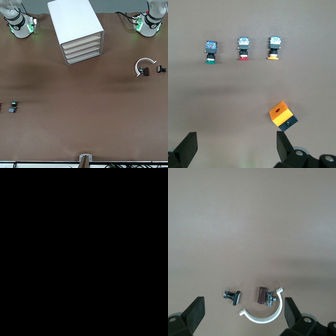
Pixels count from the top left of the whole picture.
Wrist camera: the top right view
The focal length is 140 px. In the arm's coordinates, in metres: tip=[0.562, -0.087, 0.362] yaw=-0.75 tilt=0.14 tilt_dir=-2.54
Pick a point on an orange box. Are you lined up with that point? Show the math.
Orange box: at (282, 116)
Going straight down, the gripper lands at: (245, 76)
Gap right in the picture ≈ 0.135 m
Gap up in the picture ≈ -0.132 m
Picture right, in the arm's axes = (cos(yaw), sin(yaw)) = (cos(-0.75), sin(-0.75)) = (0.732, -0.682)
Picture up, in the arm's axes = (-sin(yaw), cos(yaw)) = (0.682, 0.732)
Move = gap right * picture right + gap up * picture up = 0.135 * (0.732, -0.682) + (-0.132) * (0.682, 0.732) = (0.009, -0.189) m
Goal = tip + move = (0.562, -0.087) + (0.009, -0.189) = (0.571, -0.276) m
Length of the move = sqrt(0.009^2 + (-0.189)^2) = 0.189 m
Lined up (within 0.02 m)? 0.189 >= 0.02, so no
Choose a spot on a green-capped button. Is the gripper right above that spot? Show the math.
Green-capped button: at (210, 53)
Going straight down, the gripper lands at: (245, 76)
Gap right in the picture ≈ -0.119 m
Gap up in the picture ≈ 0.089 m
Picture right, in the arm's axes = (cos(yaw), sin(yaw)) = (cos(-0.75), sin(-0.75)) = (0.732, -0.682)
Picture up, in the arm's axes = (-sin(yaw), cos(yaw)) = (0.682, 0.732)
Move = gap right * picture right + gap up * picture up = -0.119 * (0.732, -0.682) + 0.089 * (0.682, 0.732) = (-0.026, 0.146) m
Goal = tip + move = (0.562, -0.087) + (-0.026, 0.146) = (0.536, 0.059) m
Length of the move = sqrt((-0.026)^2 + 0.146^2) = 0.148 m
Lined up (within 0.02 m)? 0.148 >= 0.02, so no
